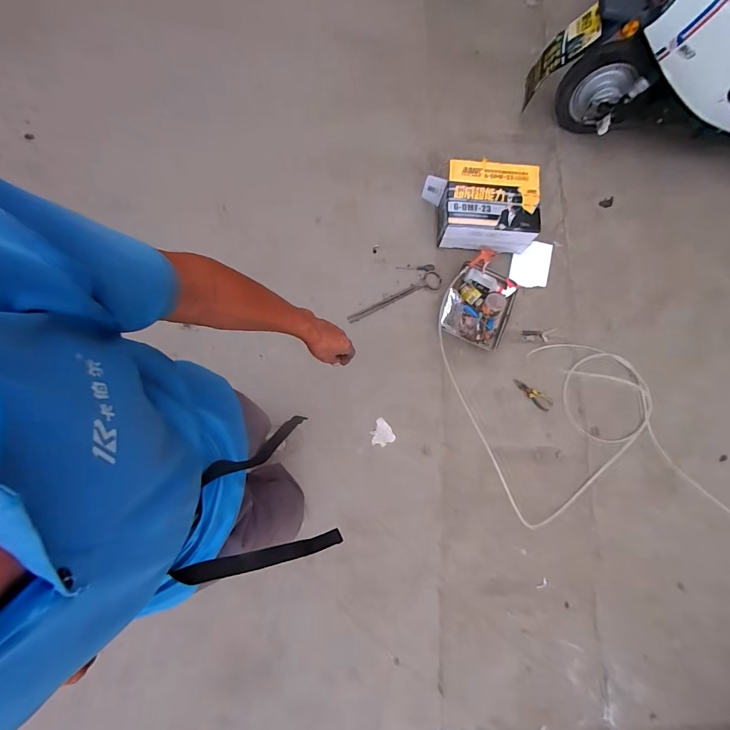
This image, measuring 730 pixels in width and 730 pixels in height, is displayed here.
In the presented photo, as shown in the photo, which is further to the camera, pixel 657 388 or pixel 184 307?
pixel 657 388

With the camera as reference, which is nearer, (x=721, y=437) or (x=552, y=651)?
(x=552, y=651)

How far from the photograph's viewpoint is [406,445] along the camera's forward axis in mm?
1500

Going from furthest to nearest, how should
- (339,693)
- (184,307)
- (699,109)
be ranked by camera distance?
(699,109) > (339,693) > (184,307)

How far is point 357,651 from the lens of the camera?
4.389 ft

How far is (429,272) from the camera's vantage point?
5.334 feet

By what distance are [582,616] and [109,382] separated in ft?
5.86

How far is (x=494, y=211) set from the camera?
1.53 m

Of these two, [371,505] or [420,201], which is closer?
[371,505]

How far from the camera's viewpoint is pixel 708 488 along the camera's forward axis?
5.075ft

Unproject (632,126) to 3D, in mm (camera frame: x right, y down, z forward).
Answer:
(1209, -1077, 1677)

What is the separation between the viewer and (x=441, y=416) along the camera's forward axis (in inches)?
59.76

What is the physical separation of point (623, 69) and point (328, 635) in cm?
250.6

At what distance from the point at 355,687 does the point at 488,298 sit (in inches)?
61.13

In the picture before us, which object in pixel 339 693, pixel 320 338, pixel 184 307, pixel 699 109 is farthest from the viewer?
pixel 699 109

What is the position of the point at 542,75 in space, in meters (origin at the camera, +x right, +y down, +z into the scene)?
(0.769, -1.252, 1.604)

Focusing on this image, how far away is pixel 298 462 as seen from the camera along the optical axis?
56.95 inches

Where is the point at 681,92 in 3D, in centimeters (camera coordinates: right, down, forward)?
(128.1, -110.2, 150.2)

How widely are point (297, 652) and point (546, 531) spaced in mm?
1026

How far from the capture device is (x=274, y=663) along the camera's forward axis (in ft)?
4.28

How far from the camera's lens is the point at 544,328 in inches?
64.59

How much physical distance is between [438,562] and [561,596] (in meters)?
0.49

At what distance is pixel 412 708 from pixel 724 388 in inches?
70.52
